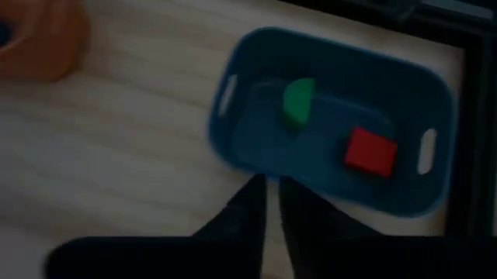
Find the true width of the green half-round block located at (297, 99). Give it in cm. approximately 2.2 cm
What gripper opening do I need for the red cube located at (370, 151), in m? approximately 0.039 m
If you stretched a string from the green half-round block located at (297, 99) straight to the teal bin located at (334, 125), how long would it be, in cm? approximately 4.6 cm
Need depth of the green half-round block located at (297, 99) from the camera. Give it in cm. approximately 19.9 cm
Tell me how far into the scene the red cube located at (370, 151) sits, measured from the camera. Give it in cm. approximately 20.1 cm
